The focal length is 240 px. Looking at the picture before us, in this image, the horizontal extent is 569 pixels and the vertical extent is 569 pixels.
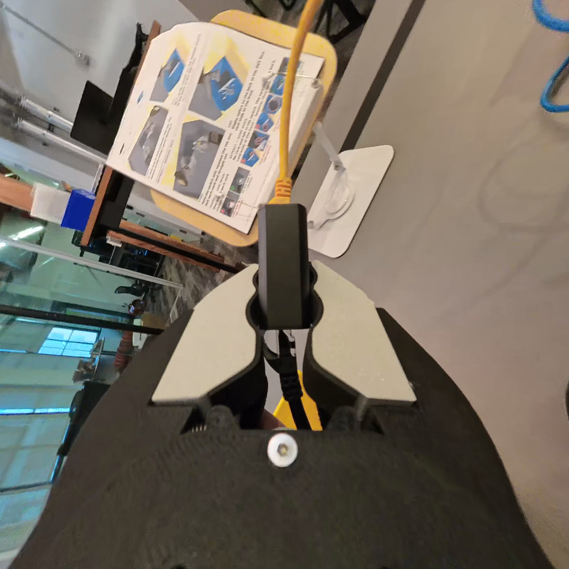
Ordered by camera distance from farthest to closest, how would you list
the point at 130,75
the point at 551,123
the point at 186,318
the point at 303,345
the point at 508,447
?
the point at 130,75, the point at 303,345, the point at 551,123, the point at 508,447, the point at 186,318

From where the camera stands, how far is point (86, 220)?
1.345 m

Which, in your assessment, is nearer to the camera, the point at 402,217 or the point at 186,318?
the point at 186,318

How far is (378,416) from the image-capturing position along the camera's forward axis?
5.9cm

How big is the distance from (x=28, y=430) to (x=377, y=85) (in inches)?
270.75

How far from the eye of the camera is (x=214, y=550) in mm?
38

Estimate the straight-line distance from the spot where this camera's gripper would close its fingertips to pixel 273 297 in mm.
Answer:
53

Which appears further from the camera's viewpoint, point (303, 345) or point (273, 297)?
point (303, 345)

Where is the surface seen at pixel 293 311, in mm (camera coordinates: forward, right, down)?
(91, 4, 10)

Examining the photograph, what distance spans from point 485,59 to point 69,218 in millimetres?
1743

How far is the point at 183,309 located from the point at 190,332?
3.981m

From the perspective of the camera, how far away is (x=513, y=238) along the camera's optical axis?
262mm

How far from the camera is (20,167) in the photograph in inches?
114.26

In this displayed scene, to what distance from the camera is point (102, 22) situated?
10.044ft

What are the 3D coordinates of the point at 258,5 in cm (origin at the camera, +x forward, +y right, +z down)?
(440.1, -47.8, -515.0)

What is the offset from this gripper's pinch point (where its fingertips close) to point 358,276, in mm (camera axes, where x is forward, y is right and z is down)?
(271, 128, -3)

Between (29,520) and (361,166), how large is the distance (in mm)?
5889

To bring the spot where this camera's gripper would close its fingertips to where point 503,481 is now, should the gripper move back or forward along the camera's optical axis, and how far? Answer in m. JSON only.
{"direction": "back", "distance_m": 0.095}

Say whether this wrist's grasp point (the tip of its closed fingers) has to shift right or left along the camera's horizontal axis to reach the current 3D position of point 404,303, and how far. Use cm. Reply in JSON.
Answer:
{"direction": "right", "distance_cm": 16.9}

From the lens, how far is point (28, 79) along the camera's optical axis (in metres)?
2.944

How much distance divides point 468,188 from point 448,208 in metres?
0.031

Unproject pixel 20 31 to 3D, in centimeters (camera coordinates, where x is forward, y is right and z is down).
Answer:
(279.6, -309.4, -296.6)

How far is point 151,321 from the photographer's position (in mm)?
3835

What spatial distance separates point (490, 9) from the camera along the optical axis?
1.168 feet

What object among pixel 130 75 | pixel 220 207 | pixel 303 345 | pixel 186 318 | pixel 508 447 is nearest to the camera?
pixel 186 318

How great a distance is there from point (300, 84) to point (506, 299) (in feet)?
1.298

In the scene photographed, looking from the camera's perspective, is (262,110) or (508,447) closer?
(508,447)
